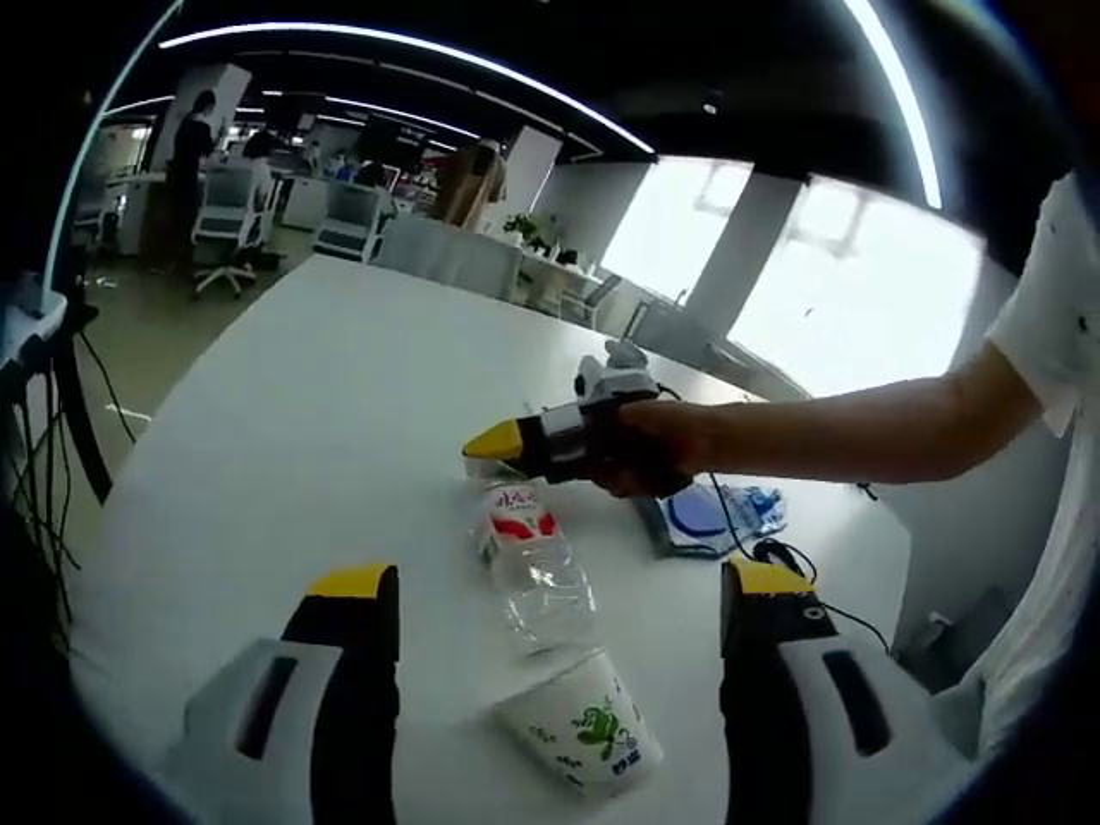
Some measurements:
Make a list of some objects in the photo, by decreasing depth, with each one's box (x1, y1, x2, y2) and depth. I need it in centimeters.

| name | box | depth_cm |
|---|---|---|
| green potted plant | [504, 213, 541, 246] | 334.1 |
| office chair | [557, 273, 622, 330] | 305.9 |
| office chair | [712, 340, 813, 402] | 245.0 |
| office chair | [624, 299, 710, 370] | 234.1 |
| office chair | [313, 182, 382, 263] | 200.9 |
| office chair | [438, 227, 522, 302] | 104.4 |
| office chair | [371, 213, 455, 280] | 92.1 |
| blue plastic package | [657, 481, 785, 559] | 41.6 |
| clear plastic bottle | [474, 478, 595, 653] | 21.5 |

